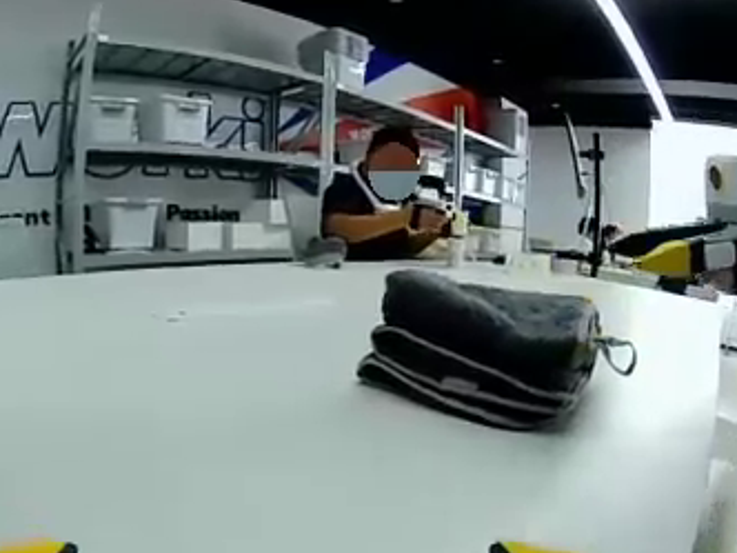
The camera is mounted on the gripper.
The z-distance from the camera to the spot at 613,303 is 1.068 m.
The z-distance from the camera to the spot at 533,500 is 0.217 m.
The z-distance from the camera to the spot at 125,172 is 2.487 m.
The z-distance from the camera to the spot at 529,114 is 5.985 m.
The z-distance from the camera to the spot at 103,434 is 0.245 m.
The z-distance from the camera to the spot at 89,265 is 1.926 m.
